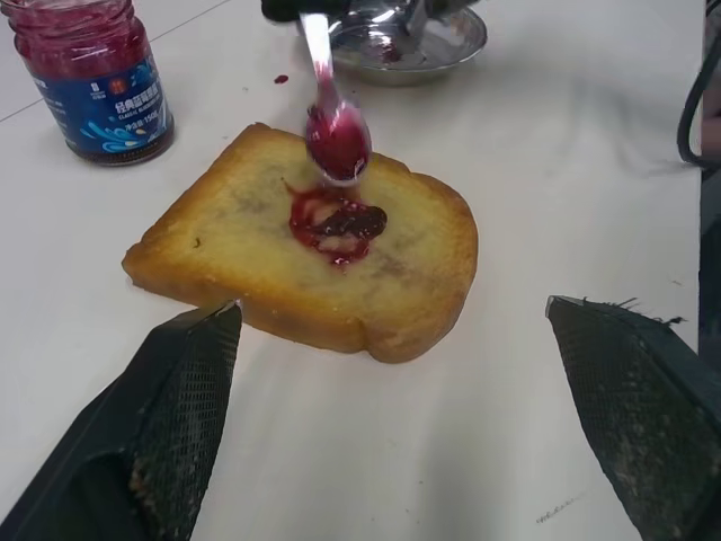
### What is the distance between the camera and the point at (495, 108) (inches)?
11.6 in

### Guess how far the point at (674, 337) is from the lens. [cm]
7.2 cm

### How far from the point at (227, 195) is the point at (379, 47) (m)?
0.206 m

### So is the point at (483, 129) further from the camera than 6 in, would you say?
yes

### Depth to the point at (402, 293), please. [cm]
17.4 cm

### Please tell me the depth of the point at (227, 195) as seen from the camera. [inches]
8.0 in

